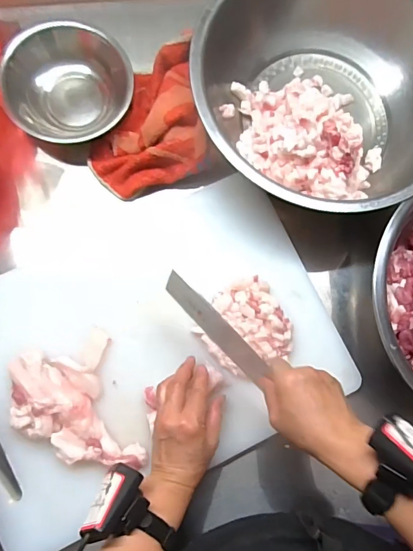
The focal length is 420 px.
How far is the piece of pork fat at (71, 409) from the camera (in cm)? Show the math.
Endpoints: (96, 329), (96, 464)
Physical size ≈ 16.0 cm
Apparent size = 464 - 329 = 135 px
Depth = focal length * physical size / apparent size = 420 * 16.0 / 135 = 49.8 cm
